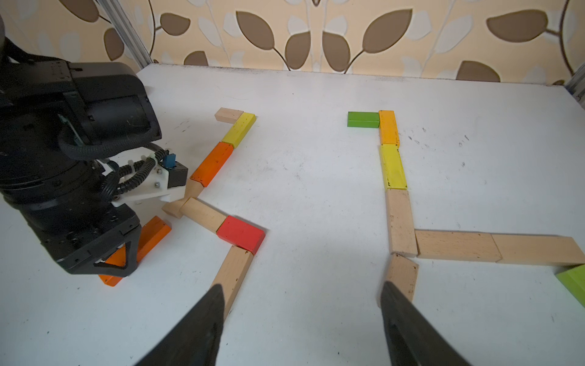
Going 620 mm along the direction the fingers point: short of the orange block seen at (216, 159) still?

no

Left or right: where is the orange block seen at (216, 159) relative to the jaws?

left

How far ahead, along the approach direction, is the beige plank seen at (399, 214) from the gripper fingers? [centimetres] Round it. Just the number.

18

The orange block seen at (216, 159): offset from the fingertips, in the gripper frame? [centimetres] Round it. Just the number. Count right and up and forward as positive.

-15, -5, +29

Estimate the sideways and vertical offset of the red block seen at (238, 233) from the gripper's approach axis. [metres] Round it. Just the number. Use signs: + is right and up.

-0.08, -0.10

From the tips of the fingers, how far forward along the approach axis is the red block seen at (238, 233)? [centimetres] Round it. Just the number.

16

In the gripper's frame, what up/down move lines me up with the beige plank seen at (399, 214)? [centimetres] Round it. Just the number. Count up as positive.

-8

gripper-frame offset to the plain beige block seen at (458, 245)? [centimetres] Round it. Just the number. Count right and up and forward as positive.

+20, -10, +14

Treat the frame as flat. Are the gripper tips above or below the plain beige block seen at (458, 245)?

below

